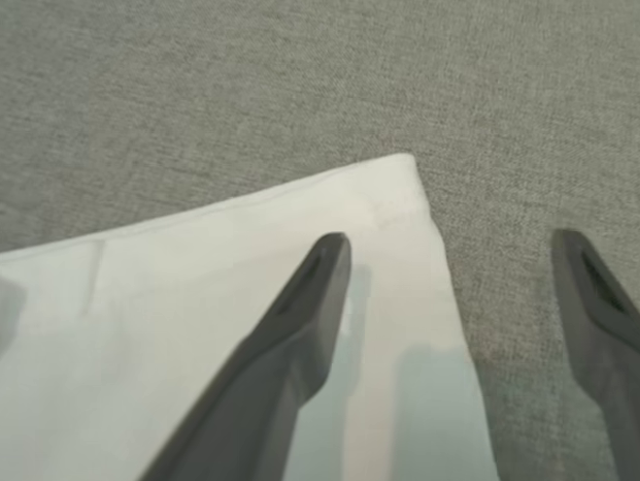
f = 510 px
What's the camera's distance to point (210, 79)?
164 millimetres
Depth to point (402, 459), please.
119 millimetres
which one closer to camera, point (527, 342) or point (586, 78)?
point (527, 342)
What is the depth separation between point (639, 155) and point (59, 54), the farther of the two?
34 millimetres
Work out how far point (593, 50) is from the camera's viewpoint.
157 millimetres
Please compute the straight-line distance between point (593, 50) and point (639, 155).
44 millimetres
